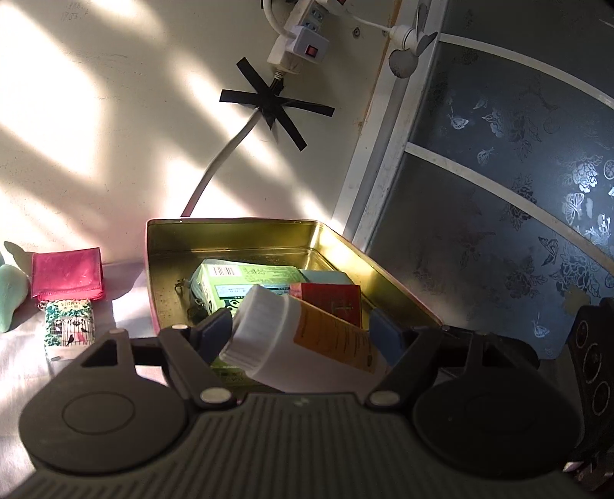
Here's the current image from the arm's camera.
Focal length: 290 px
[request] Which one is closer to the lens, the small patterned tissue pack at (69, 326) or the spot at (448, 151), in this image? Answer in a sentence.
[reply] Of the small patterned tissue pack at (69, 326) and the spot at (448, 151), the one in front from the camera's view is the small patterned tissue pack at (69, 326).
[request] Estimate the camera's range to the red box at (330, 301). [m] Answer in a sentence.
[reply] The range from the camera to the red box at (330, 301) is 0.308 metres.
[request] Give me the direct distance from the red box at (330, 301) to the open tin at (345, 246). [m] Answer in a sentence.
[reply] The red box at (330, 301) and the open tin at (345, 246) are 0.181 metres apart.
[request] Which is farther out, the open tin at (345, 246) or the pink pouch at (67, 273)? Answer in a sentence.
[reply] Depth comparison of the open tin at (345, 246) and the pink pouch at (67, 273): the farther is the open tin.
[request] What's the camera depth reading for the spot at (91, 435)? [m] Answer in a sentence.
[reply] The range from the camera to the spot at (91, 435) is 0.039 metres.
